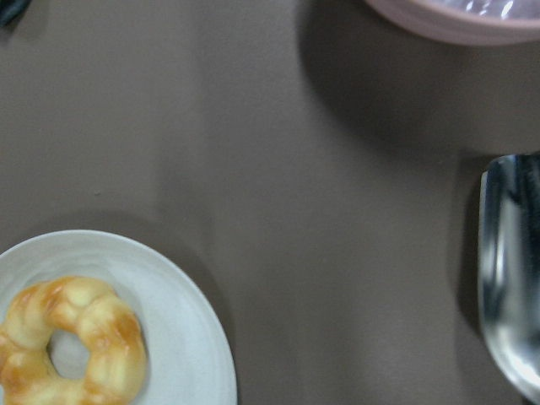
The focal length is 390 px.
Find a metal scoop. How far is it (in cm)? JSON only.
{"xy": [509, 253], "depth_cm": 22.4}
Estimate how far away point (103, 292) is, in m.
0.265
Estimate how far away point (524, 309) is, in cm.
22.0
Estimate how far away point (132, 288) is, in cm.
27.4
